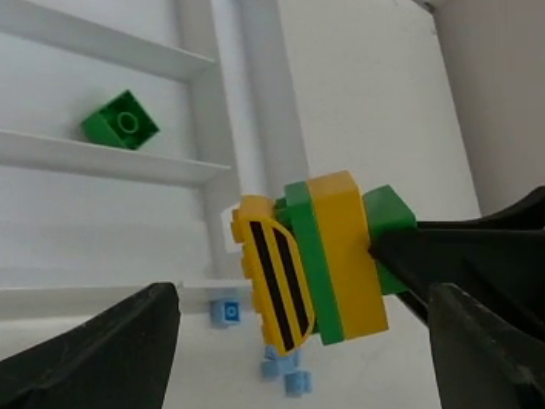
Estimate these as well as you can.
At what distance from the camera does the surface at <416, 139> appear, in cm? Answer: It's roughly 70.0 cm from the lens.
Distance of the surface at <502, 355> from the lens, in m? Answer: The depth is 0.092 m.
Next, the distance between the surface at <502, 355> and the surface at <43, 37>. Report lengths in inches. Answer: Roughly 13.6 in.
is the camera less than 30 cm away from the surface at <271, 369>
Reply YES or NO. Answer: NO
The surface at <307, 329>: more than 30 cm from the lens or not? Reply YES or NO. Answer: NO
